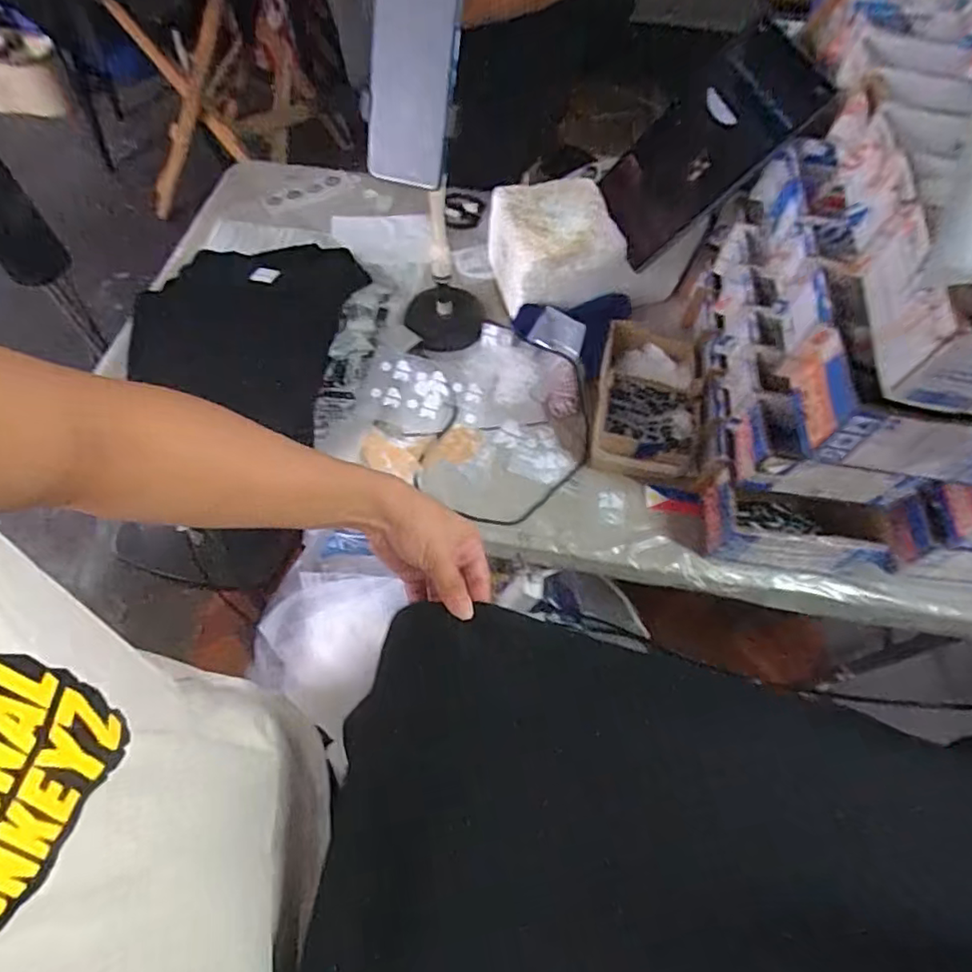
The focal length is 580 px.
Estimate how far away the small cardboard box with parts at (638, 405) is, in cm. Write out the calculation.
Edge pixels: (645, 327), (645, 483)
Physical span ≈ 18.5 cm
Apparent span = 483 - 327 = 156 px
Distance from the camera = focal length × physical span / apparent span = 580 × 18.5 / 156 = 68.8 cm
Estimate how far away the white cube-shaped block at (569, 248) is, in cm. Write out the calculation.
Edge pixels: (489, 264), (620, 233)
Physical span ≈ 17.6 cm
Apparent span = √((620 - 489)² + (264 - 233)²) = 135 px
Distance from the camera = focal length × physical span / apparent span = 580 × 17.6 / 135 = 75.6 cm
